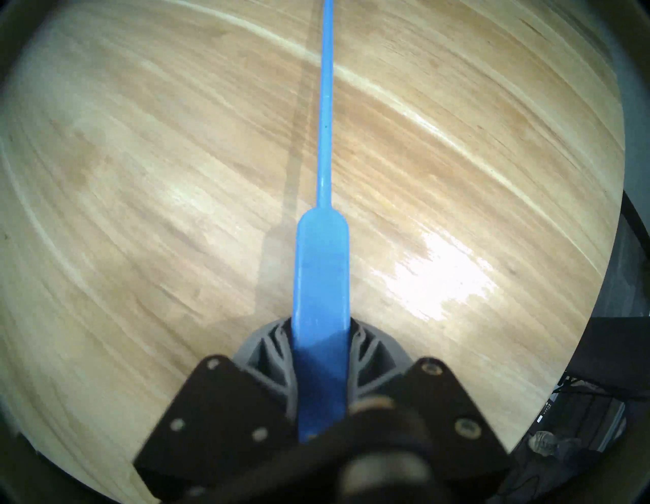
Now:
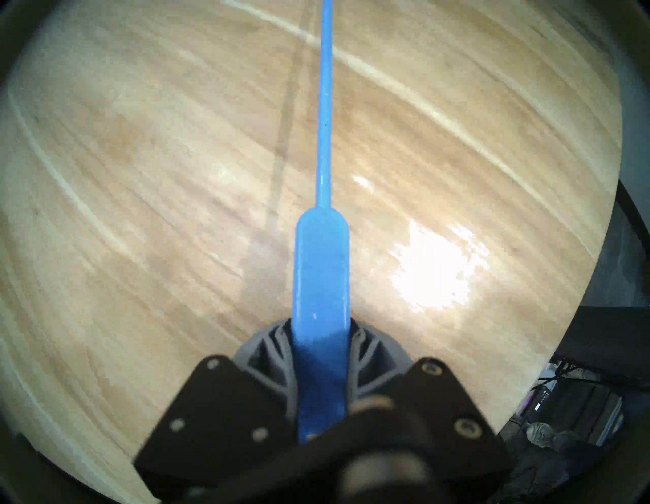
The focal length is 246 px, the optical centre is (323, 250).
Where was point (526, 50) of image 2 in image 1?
[519, 47]
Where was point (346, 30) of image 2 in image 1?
[319, 30]
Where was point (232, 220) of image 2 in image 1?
[186, 247]
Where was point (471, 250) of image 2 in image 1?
[461, 275]
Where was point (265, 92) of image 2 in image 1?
[227, 100]
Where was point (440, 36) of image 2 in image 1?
[424, 34]
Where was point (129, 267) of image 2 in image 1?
[83, 298]
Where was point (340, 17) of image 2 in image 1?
[313, 17]
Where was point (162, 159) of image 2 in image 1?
[116, 179]
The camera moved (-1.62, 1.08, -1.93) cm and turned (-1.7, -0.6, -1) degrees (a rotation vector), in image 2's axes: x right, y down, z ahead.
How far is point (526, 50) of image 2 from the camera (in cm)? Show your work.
Same point in image 1: (519, 47)
Lens distortion: too large to triangulate
Estimated depth ≈ 18.0 cm
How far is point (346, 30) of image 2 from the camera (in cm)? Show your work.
Same point in image 1: (319, 30)
Lens distortion: too large to triangulate
Estimated depth ≈ 16.6 cm
